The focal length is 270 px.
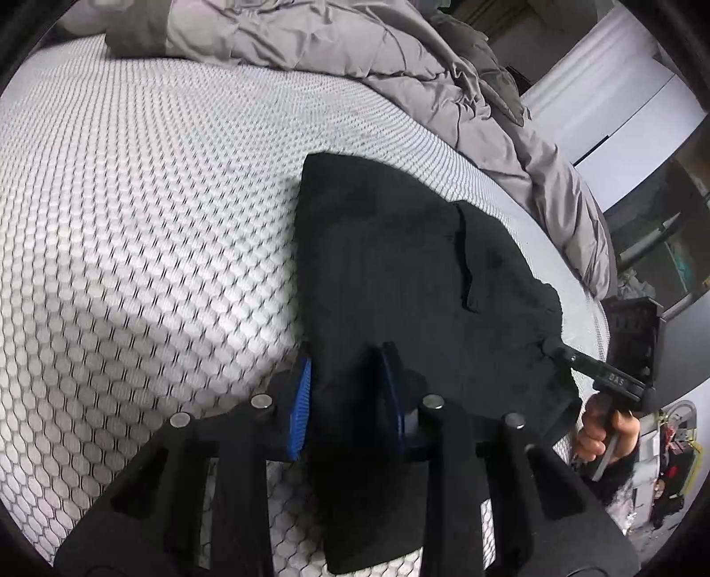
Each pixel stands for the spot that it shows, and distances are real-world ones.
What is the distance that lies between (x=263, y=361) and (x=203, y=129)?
213 millimetres

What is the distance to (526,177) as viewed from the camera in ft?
2.024

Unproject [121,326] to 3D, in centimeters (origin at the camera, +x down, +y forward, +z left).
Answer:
(2.4, 10.9, 12.2)

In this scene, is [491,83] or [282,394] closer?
[282,394]

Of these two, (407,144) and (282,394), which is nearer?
(282,394)

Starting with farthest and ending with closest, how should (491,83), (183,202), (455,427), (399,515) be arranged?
1. (491,83)
2. (183,202)
3. (399,515)
4. (455,427)

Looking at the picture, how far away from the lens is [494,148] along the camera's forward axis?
56.7 centimetres

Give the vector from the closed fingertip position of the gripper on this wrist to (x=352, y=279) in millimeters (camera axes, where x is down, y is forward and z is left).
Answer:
(-37, 20, -3)

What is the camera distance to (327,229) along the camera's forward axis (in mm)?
162

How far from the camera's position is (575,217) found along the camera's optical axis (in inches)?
24.19

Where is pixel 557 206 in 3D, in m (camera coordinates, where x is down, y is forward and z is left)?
(-0.231, 0.628, -0.632)

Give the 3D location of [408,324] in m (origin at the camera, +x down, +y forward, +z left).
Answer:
(0.024, 0.153, -0.035)

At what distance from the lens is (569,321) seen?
47.7cm

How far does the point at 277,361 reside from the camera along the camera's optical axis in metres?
0.150

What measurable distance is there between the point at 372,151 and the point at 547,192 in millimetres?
638

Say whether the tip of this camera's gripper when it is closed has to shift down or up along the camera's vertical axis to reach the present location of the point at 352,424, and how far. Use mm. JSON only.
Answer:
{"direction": "down", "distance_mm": 29}

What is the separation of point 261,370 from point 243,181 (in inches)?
5.66

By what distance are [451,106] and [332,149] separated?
0.452 m

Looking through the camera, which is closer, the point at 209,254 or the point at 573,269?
the point at 209,254

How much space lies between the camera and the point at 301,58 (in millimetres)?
344

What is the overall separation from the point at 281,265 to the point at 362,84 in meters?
0.493

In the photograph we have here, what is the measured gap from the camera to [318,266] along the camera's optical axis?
0.150 m

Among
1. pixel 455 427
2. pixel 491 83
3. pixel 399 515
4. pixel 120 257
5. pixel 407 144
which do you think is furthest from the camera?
pixel 491 83

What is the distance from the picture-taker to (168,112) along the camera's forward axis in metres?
0.186

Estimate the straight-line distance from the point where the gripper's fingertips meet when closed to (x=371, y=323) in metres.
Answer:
0.021

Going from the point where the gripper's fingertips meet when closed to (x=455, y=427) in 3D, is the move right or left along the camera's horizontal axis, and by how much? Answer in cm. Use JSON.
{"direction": "right", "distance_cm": 3.1}

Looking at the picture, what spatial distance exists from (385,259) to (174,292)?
0.127 m
